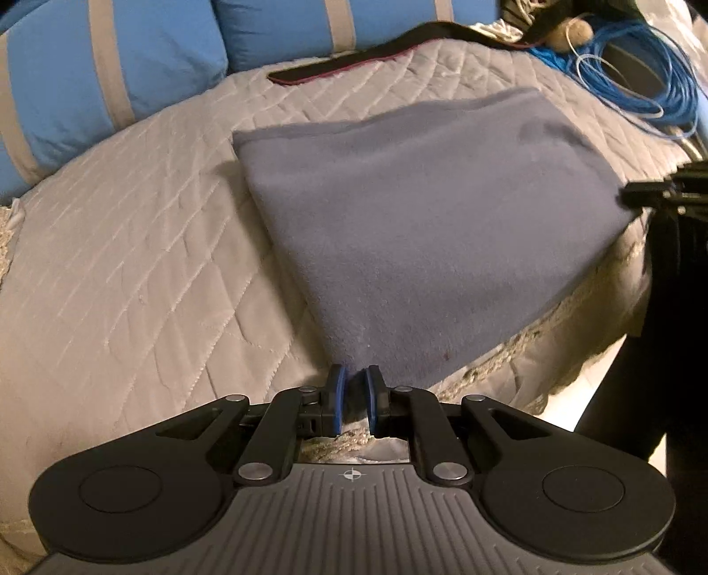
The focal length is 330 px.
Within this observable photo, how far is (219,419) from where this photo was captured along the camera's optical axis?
0.077m

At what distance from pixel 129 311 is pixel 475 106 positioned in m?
0.327

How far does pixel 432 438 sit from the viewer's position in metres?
0.070

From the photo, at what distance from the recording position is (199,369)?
0.582ft

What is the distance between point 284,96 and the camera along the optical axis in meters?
0.377

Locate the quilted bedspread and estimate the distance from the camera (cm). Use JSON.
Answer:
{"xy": [133, 243], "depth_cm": 24.3}

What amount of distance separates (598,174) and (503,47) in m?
0.474

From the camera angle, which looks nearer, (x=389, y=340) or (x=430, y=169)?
(x=389, y=340)

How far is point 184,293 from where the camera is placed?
0.208 meters

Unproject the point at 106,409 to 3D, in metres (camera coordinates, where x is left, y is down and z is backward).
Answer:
(0.161, 0.073, -0.164)

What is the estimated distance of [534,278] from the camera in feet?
0.579

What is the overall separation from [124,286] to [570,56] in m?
0.835

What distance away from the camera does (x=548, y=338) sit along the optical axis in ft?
0.602

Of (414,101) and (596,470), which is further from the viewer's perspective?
(414,101)

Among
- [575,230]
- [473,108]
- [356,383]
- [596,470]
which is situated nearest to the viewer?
[596,470]

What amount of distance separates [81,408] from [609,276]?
0.400 metres

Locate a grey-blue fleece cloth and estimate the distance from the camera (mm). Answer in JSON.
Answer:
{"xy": [421, 199], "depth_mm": 204}

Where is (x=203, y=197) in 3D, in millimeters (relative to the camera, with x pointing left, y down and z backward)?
(130, -89, -261)

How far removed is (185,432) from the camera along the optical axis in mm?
73
